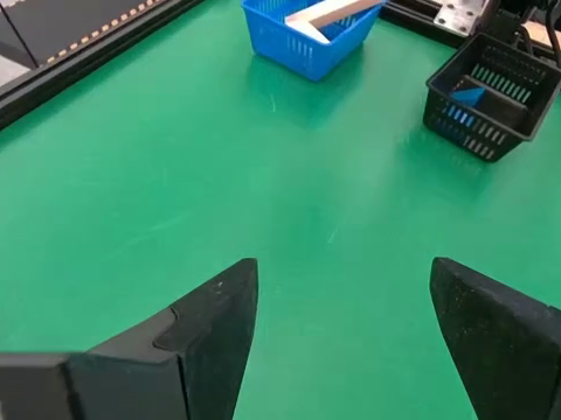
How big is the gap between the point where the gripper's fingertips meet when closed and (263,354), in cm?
16.9

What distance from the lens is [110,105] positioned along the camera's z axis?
38.0 cm

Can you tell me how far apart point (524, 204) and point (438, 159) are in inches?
3.66

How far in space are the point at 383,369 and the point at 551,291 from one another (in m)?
0.168

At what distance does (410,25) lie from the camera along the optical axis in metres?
0.512

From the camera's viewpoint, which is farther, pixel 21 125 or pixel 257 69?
pixel 257 69

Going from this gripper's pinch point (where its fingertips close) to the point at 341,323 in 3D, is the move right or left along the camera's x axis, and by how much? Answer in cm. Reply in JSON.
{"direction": "right", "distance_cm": 2.6}

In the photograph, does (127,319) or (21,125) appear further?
(21,125)

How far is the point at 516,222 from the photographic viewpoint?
13.33 inches

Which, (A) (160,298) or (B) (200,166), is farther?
(B) (200,166)

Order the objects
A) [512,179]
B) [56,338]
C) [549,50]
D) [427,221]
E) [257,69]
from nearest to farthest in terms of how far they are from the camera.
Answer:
[56,338]
[427,221]
[512,179]
[257,69]
[549,50]

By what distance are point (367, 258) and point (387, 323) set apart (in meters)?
0.055

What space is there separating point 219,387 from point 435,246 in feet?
0.924

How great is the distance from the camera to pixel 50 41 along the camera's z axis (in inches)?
69.05

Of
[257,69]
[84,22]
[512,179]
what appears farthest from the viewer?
[84,22]

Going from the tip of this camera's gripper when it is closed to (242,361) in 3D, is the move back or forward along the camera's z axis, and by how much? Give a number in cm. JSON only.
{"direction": "back", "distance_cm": 1.9}

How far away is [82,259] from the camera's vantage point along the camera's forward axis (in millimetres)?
285

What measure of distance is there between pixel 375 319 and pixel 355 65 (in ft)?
1.028

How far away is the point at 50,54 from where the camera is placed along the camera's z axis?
1705mm

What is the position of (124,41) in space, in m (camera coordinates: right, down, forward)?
(-0.169, -0.184, 0.426)

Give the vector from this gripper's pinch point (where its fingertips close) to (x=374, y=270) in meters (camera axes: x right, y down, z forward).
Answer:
(0.057, 0.028, 0.191)

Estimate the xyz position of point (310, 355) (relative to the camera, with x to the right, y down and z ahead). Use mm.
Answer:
(21, 100, 258)

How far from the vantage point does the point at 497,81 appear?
44.2cm

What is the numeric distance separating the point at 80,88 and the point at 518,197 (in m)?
0.449

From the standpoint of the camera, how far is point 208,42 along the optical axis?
453 millimetres

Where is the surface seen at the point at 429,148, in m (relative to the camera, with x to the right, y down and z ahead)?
(0.156, -0.064, 0.384)

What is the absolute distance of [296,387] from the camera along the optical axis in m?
0.245
